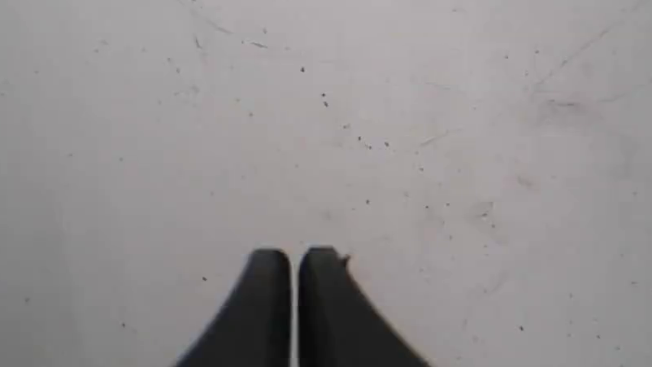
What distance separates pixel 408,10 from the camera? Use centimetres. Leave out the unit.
23.4
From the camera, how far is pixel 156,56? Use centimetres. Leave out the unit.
21.5
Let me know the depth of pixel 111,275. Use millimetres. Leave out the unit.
215
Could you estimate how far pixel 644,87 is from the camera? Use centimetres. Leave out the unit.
25.6
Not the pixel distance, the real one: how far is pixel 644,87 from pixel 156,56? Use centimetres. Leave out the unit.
16.4
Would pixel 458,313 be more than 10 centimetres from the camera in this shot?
yes
